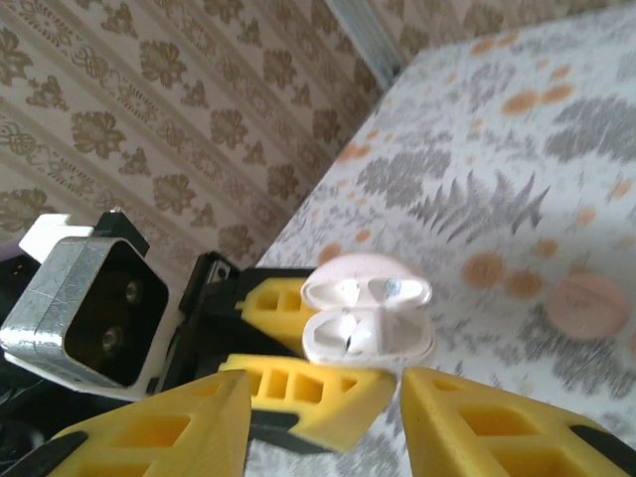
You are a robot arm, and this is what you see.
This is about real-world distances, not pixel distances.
Operator: Determine the distance from point column 158, row 284 to point column 64, row 295.
Robot: 3.6 centimetres
Operator: Tell me the distance between the camera and point column 561, row 163.
Robot: 38.4 centimetres
Operator: Would you say point column 351, row 19 sits under 120 centimetres away from the camera?
Robot: yes
Operator: Which lies at the greater depth: point column 394, row 74 or point column 158, row 284?
Robot: point column 394, row 74
